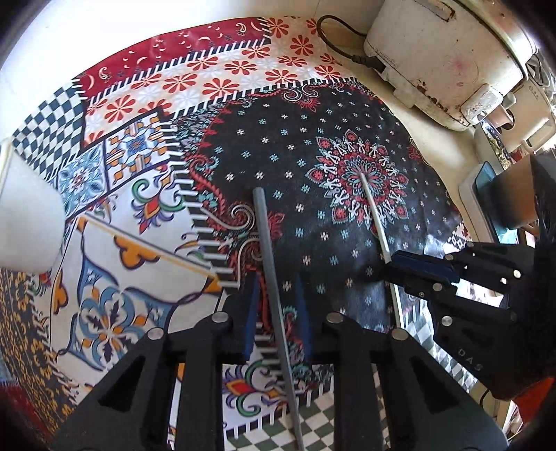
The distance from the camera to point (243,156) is 6.3 in.
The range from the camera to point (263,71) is 7.9 in.
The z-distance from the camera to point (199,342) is 2.4 in.
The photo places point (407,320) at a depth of 5.6 in.
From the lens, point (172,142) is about 6.0 in away.
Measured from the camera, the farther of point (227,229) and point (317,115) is point (317,115).
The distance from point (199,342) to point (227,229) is 3.5 in.
